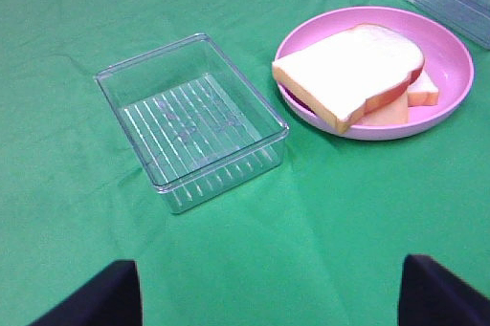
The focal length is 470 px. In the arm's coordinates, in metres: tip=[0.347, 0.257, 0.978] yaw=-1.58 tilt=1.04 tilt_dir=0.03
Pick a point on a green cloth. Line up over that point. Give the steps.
Green cloth: pixel (271, 282)
Spot straight below the gripper: below the picture
Gap right in the picture ≈ -0.010 m
Gap up in the picture ≈ 0.117 m
Picture right, in the arm's axes = (cos(yaw), sin(yaw)) = (cos(-1.58), sin(-1.58)) = (-0.009, -1.000)
Picture up, in the arm's axes = (-sin(yaw), cos(yaw)) = (1.000, -0.009)
Move = gap right × picture right + gap up × picture up = -0.010 × (-0.009, -1.000) + 0.117 × (1.000, -0.009) = (0.117, 0.009) m
Goal = tip + move = (0.347, 0.257) + (0.117, 0.009) = (0.464, 0.266) m
Length of the move = √(0.117² + 0.009²) = 0.117 m
Already lined up (within 0.02 m)? 0.117 ≥ 0.02, so no
